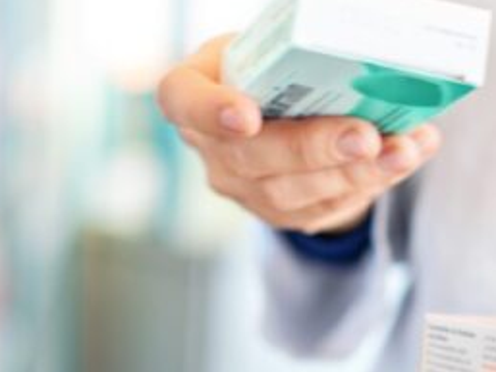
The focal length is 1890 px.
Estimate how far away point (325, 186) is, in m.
0.650
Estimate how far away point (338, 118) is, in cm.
61.4
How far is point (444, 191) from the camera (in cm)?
74.6
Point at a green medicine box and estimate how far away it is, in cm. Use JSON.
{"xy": [359, 53], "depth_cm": 54.8}
